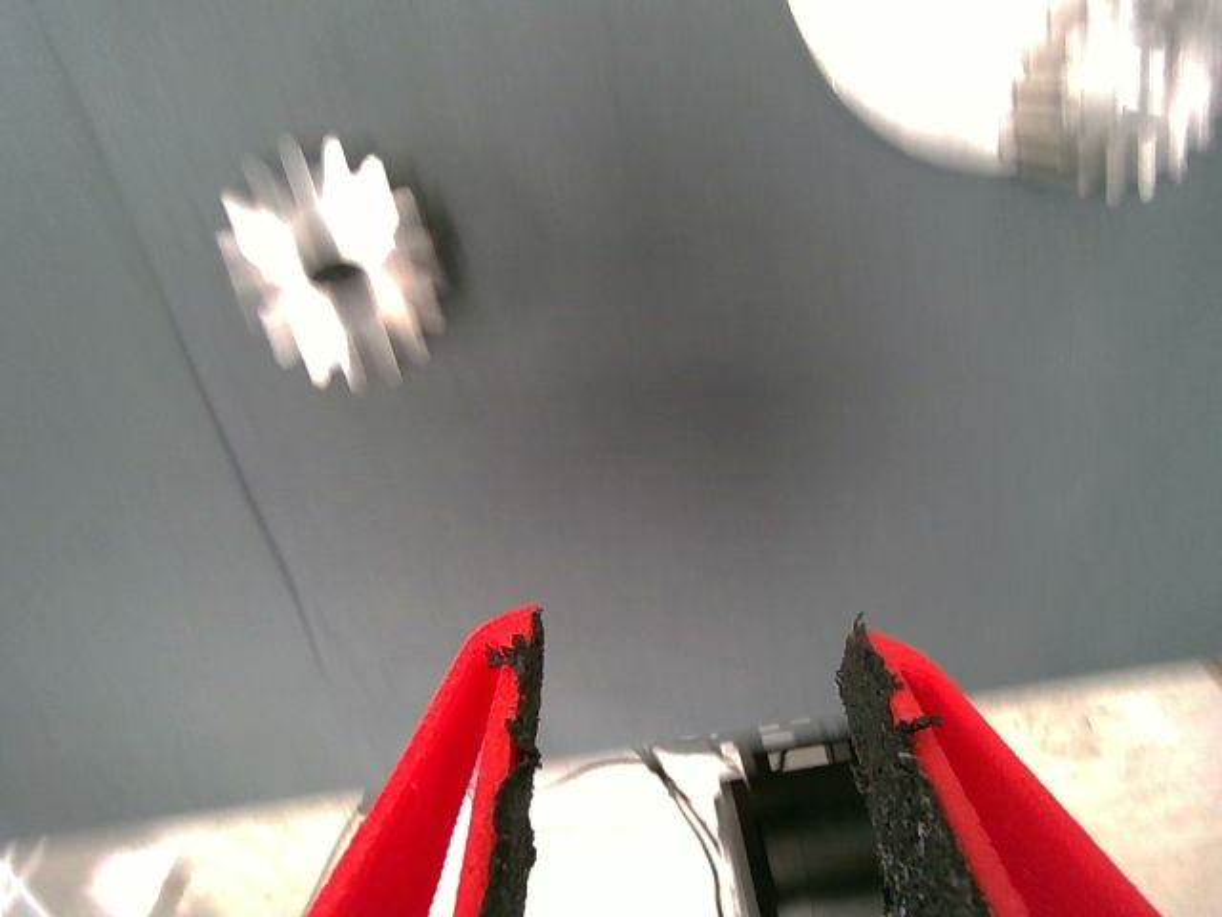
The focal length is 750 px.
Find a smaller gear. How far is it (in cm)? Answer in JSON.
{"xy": [329, 247], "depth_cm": 19.5}
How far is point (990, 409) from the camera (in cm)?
24.5
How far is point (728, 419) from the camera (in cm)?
23.8
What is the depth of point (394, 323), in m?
0.207
